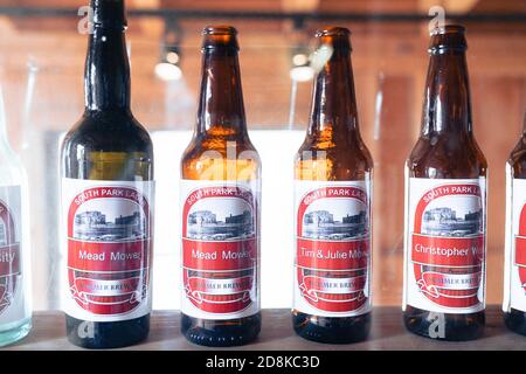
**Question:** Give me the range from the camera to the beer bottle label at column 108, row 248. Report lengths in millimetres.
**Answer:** The beer bottle label at column 108, row 248 is at a depth of 619 mm.

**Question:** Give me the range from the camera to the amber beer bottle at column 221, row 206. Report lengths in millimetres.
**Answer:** The amber beer bottle at column 221, row 206 is at a depth of 626 mm.

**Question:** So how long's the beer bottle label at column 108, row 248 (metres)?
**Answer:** The estimate for the length of the beer bottle label at column 108, row 248 is 0.100 m.

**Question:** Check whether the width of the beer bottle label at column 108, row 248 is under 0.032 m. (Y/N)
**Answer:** N

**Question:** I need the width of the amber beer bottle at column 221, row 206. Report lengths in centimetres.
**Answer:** Measured across, the amber beer bottle at column 221, row 206 comes to 5.6 cm.

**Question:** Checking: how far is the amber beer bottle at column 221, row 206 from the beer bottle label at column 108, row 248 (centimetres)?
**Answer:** The 3D distance between the amber beer bottle at column 221, row 206 and the beer bottle label at column 108, row 248 comes to 8.5 cm.

